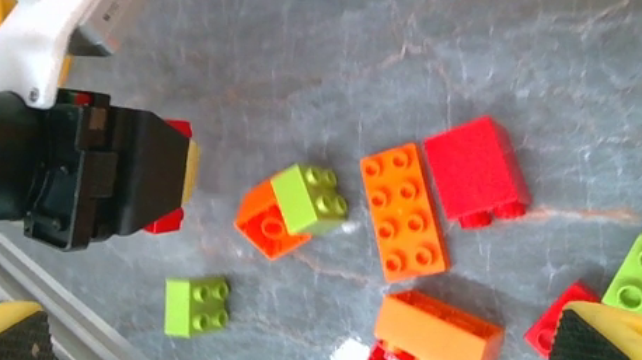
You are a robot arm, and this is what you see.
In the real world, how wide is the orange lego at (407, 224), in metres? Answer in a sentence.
The real-world width of the orange lego at (407, 224) is close to 0.032 m.
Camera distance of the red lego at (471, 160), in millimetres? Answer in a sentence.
The distance between the lens and the red lego at (471, 160) is 236 mm.
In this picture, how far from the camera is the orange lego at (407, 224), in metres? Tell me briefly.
The depth of the orange lego at (407, 224) is 0.266 m.
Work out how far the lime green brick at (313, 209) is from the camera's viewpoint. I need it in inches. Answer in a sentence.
The camera is separated from the lime green brick at (313, 209) by 10.9 in.
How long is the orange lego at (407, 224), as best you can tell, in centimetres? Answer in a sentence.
The estimate for the length of the orange lego at (407, 224) is 6.2 cm.
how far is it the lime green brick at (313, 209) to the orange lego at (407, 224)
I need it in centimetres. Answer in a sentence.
The distance separating the lime green brick at (313, 209) and the orange lego at (407, 224) is roughly 4.7 cm.
